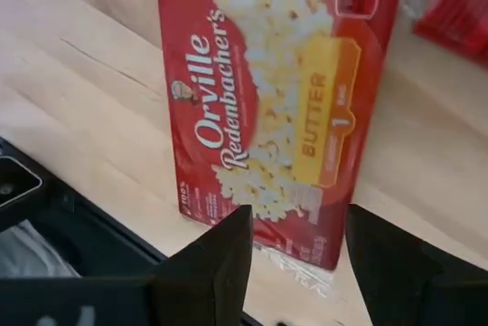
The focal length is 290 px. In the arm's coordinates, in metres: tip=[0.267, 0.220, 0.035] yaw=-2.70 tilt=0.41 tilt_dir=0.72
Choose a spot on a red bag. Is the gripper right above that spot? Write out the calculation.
Red bag: at (273, 62)
Going straight down, the gripper lands at: (318, 187)
Gap right in the image: about -0.022 m
Gap up in the image: about 0.050 m
Image right, in the arm's axes = (cos(yaw), sin(yaw)) = (cos(-2.70), sin(-2.70)) = (-0.904, -0.427)
Image up, in the arm's axes = (-sin(yaw), cos(yaw)) = (0.427, -0.904)
Move = gap right * image right + gap up * image up = -0.022 * (-0.904, -0.427) + 0.050 * (0.427, -0.904) = (0.041, -0.036) m
Target = tip + move = (0.267, 0.220) + (0.041, -0.036) = (0.308, 0.184) m
Distance to move = sqrt(0.041^2 + (-0.036)^2) = 0.055 m
Lined up (within 0.02 m)? 0.055 >= 0.02, so no
